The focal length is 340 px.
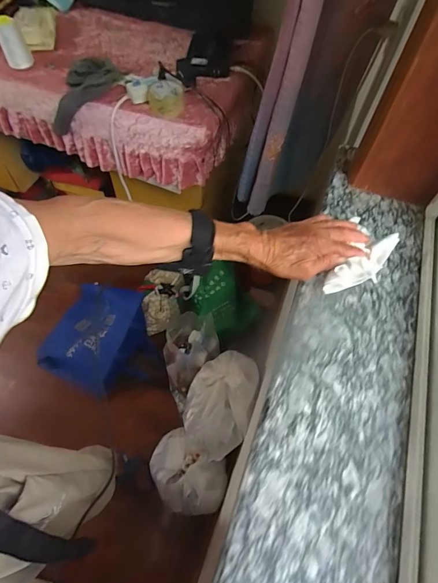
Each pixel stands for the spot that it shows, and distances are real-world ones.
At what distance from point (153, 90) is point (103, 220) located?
66.6 centimetres

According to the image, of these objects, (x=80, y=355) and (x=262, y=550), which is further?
(x=80, y=355)

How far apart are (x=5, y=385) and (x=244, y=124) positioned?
118.7cm

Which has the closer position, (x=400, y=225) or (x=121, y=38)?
(x=400, y=225)

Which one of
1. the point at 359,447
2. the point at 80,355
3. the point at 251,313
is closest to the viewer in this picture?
the point at 359,447

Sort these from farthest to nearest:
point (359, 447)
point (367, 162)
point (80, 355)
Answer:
point (80, 355)
point (367, 162)
point (359, 447)

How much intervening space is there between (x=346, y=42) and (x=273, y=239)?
49.0cm

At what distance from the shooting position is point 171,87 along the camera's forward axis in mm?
823

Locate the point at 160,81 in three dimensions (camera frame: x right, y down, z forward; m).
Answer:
(-0.139, -0.504, 0.822)

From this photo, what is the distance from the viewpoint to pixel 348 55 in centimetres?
66.2

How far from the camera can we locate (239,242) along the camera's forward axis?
0.385 m

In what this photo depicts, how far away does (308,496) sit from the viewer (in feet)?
1.003

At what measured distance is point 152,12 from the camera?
1024mm

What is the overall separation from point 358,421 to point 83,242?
1.032ft

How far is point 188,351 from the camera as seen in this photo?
1.070 metres

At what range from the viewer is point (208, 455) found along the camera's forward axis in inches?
38.49

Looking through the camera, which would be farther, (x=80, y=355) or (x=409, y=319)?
(x=80, y=355)

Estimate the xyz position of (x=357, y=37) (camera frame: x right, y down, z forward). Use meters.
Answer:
(0.256, -0.469, 0.632)

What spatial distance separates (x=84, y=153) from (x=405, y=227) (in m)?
0.832

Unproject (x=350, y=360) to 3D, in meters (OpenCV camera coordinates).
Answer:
(0.142, 0.075, 0.371)

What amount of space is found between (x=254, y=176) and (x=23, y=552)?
0.781 meters

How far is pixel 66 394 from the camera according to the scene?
123.5 centimetres

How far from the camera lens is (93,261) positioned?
339 millimetres
